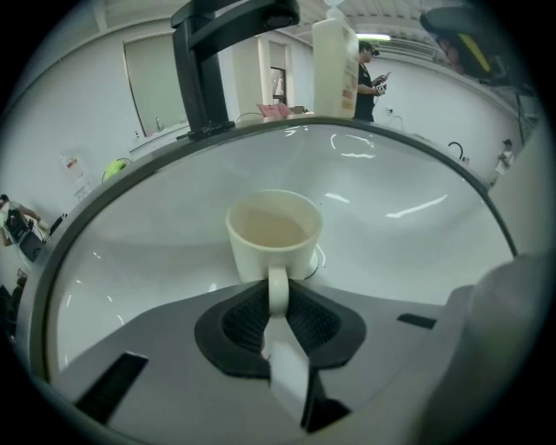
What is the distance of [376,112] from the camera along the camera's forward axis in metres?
2.504

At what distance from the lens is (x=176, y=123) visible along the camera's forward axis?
62.49 inches

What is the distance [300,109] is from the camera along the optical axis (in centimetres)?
208.0

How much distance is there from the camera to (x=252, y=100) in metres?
2.247

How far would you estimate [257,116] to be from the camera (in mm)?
2526

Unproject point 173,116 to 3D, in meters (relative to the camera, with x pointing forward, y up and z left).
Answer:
(1.488, 1.671, 1.688)

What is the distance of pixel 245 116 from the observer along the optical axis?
7.715 ft

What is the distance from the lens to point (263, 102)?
2.436 m

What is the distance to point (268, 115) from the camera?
5.886 ft

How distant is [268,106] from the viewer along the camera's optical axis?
6.050 ft
